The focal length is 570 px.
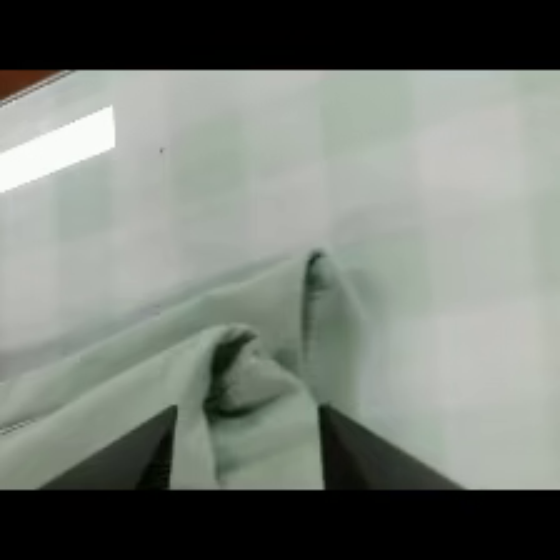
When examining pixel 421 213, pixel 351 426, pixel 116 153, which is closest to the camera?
pixel 351 426

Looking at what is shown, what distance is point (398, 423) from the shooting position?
235 millimetres

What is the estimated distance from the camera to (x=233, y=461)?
10.77 inches

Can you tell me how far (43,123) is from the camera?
35.0 centimetres

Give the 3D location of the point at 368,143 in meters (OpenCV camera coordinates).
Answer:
(0.057, -0.076, 0.260)

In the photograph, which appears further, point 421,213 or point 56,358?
point 56,358

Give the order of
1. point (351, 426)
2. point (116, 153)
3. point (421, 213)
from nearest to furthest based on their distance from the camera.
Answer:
point (351, 426) < point (421, 213) < point (116, 153)

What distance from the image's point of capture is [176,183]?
0.303 m

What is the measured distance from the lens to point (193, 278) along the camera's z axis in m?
0.286

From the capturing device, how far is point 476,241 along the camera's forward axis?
0.228m

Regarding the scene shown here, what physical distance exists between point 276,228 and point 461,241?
0.085m

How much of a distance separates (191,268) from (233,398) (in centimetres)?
6.8

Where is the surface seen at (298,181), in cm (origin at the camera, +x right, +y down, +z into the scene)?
(2.6, -6.2, 27.2)

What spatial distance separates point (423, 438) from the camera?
0.231 m

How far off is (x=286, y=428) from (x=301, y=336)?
43mm

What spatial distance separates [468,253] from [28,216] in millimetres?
251

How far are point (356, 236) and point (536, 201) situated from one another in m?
0.071

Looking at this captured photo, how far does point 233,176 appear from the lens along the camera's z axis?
0.948 ft

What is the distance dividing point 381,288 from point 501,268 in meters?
0.048

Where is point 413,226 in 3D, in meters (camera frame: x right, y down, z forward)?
(0.072, -0.036, 0.241)

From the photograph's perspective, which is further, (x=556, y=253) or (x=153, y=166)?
(x=153, y=166)

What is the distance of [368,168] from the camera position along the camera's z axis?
258 mm

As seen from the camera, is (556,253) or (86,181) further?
(86,181)
